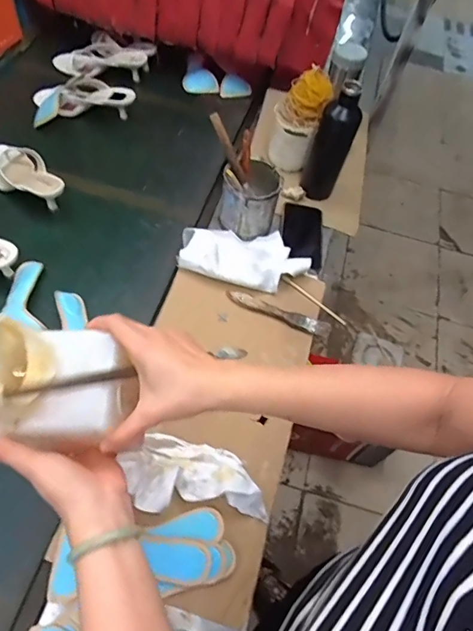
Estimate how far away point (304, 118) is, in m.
0.837
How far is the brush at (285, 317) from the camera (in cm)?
73.2
